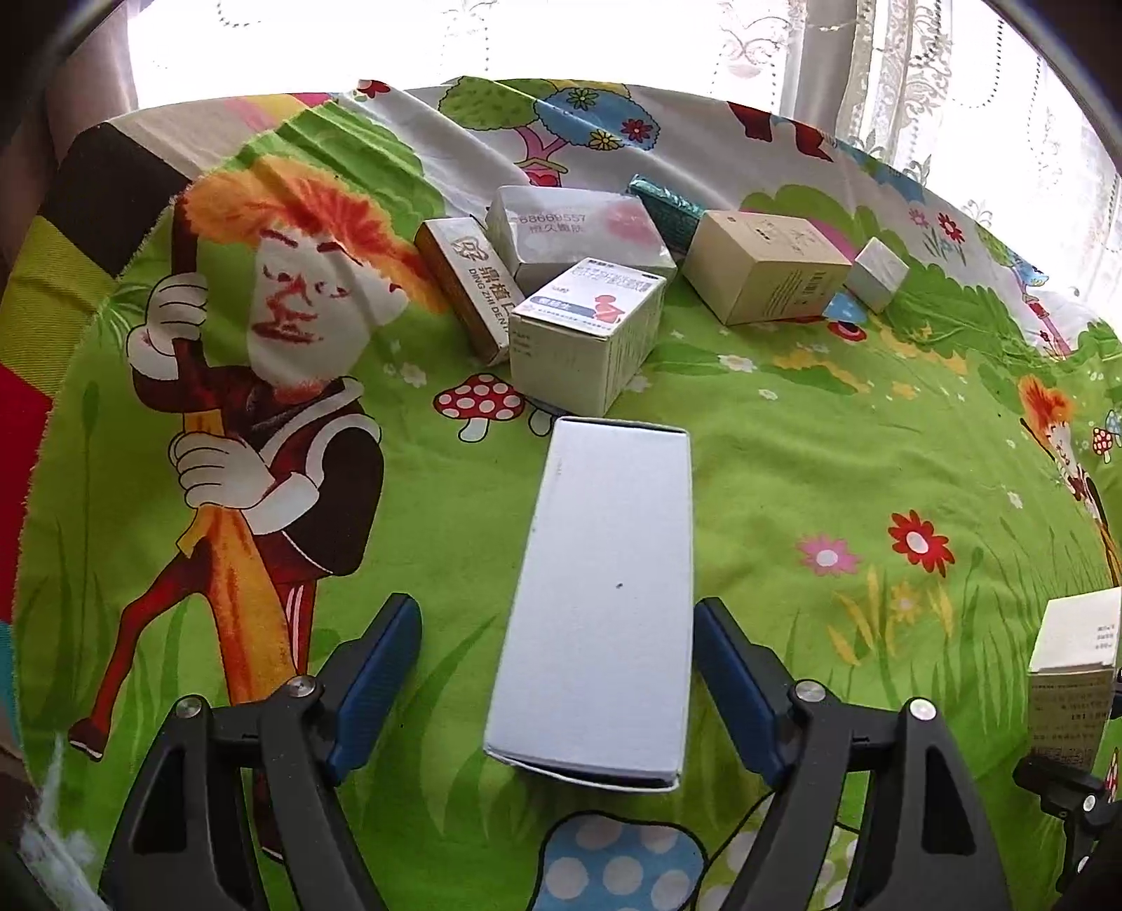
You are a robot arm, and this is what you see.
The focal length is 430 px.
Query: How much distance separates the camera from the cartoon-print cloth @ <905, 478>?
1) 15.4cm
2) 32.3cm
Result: 1
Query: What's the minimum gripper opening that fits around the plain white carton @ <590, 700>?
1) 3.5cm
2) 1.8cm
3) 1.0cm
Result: 1
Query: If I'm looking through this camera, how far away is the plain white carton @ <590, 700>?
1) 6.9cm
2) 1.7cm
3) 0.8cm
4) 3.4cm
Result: 1
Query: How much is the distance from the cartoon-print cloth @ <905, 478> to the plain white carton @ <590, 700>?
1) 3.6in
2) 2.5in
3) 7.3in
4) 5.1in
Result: 3
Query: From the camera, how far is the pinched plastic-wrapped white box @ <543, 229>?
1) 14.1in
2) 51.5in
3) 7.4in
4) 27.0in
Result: 3
